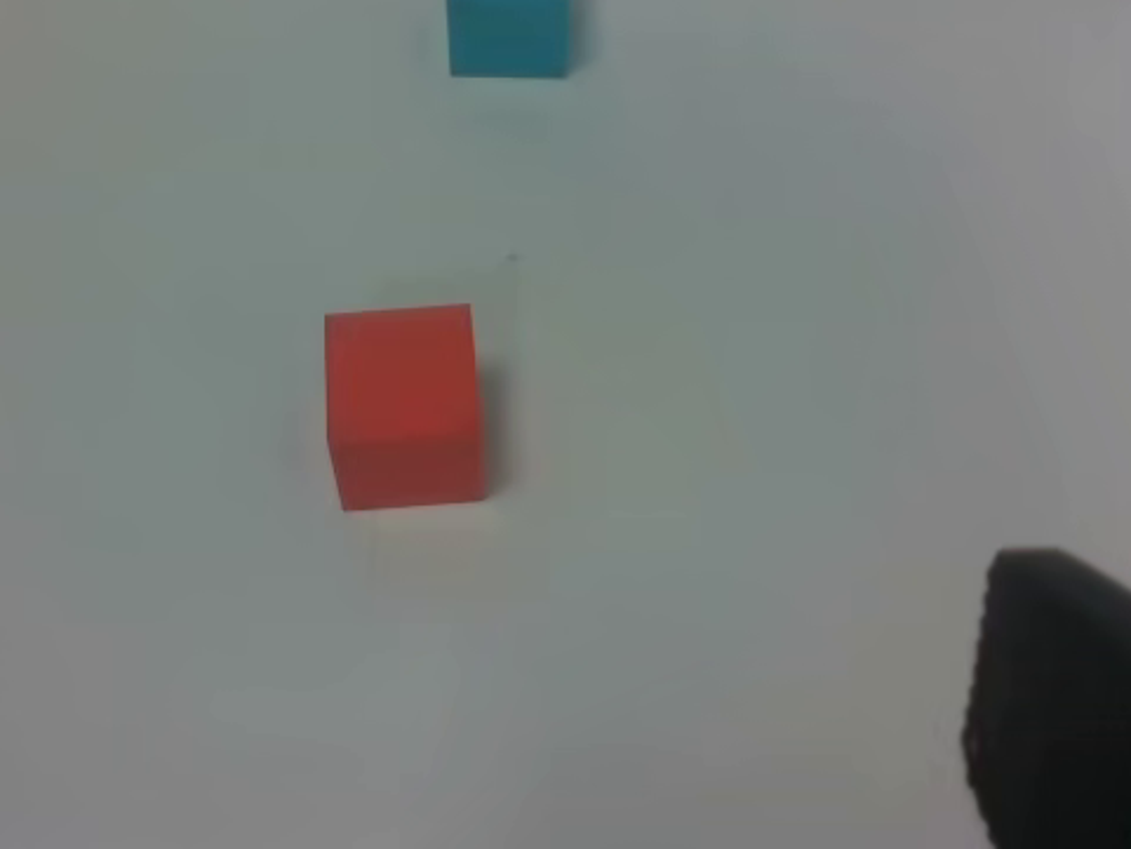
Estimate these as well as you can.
[INFO] the red block located at x=403, y=368 width (millimeters): 40
[INFO] distance from camera to the red block located at x=403, y=368 (millimeters): 372
